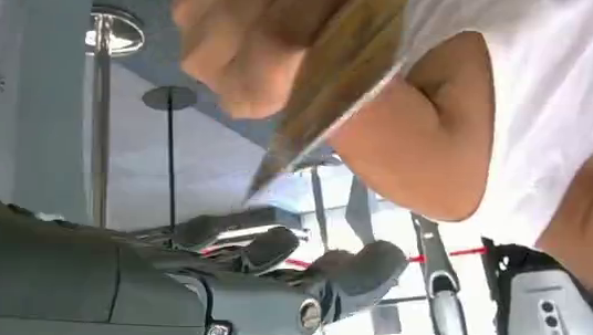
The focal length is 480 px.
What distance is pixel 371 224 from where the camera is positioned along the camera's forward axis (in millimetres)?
3622

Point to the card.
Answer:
[344, 60]

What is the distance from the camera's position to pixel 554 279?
5.218 ft

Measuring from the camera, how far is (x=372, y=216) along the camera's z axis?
361.8 centimetres

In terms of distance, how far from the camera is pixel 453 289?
68.98 inches

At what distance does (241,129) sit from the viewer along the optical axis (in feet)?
9.971

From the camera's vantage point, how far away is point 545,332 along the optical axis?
5.132 feet

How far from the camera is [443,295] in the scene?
174.7cm
